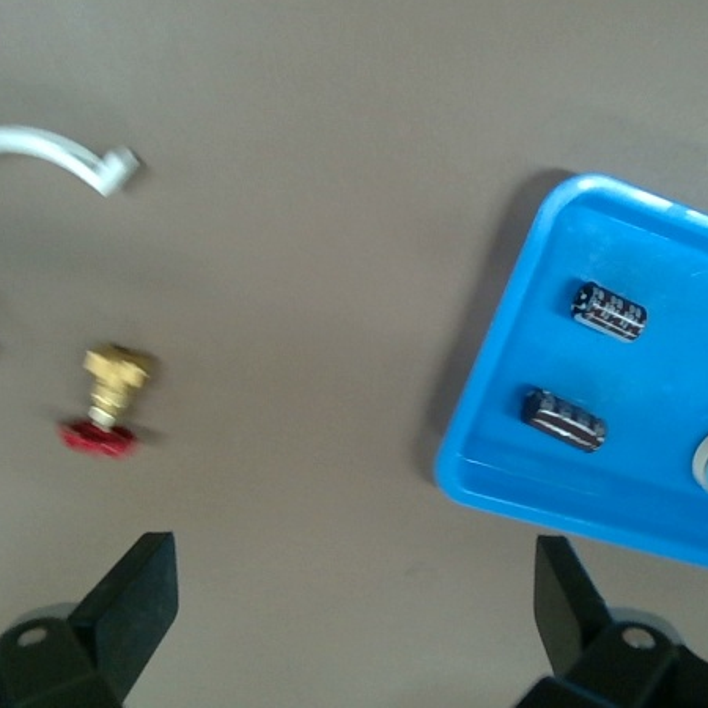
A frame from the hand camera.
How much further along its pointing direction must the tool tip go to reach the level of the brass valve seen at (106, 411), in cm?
26.6 cm more.

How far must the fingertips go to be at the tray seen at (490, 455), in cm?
About 34.0 cm.

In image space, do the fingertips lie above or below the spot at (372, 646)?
In the camera image, the fingertips are above the spot at (372, 646).

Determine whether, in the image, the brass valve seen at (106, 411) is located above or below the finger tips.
In the image, the brass valve seen at (106, 411) is above the finger tips.

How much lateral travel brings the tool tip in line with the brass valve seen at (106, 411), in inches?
7.6 in to the left, roughly.

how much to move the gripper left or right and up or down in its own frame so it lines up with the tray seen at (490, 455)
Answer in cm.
It's 8.7 cm to the right and 6.2 cm down.

